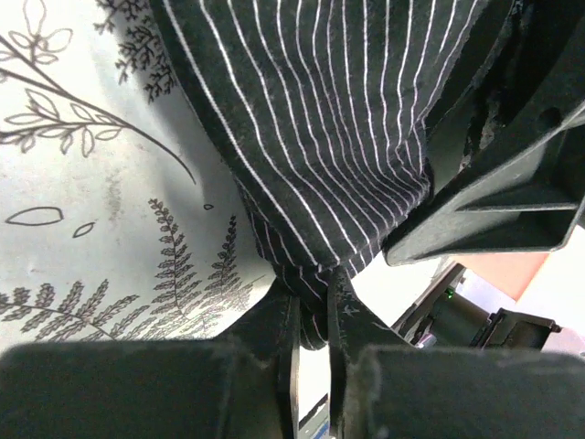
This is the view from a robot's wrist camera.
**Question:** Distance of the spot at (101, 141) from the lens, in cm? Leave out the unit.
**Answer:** 7.5

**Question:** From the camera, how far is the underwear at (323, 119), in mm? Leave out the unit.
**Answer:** 112

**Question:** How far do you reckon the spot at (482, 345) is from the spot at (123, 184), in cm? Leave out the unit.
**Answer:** 45.9

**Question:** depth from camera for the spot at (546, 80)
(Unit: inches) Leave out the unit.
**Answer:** 5.1

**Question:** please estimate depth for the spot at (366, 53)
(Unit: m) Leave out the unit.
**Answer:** 0.111

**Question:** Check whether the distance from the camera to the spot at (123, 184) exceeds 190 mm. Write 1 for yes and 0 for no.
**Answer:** 0

